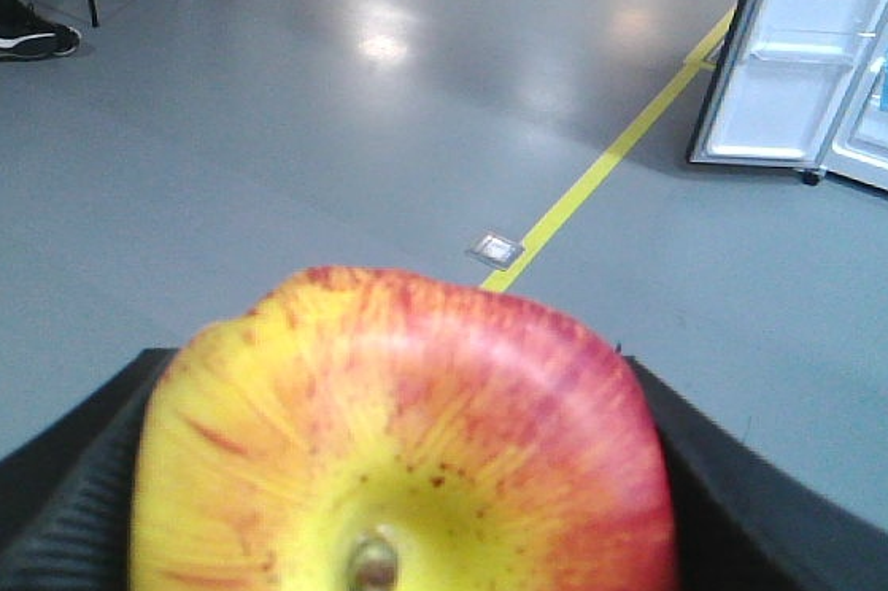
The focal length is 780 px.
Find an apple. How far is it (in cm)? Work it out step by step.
Location: (391, 444)
Edges: (142, 443), (658, 443)
Span in pixels = 658 - 142 = 516 px
Actual span ≈ 6.0 cm
Depth = focal length · actual span / span in pixels = 780 · 6.0 / 516 = 9.1 cm
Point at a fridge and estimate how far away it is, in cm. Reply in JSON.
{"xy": [804, 91], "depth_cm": 210.3}
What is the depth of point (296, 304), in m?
0.10
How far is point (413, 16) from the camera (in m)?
3.10
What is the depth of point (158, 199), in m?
2.02
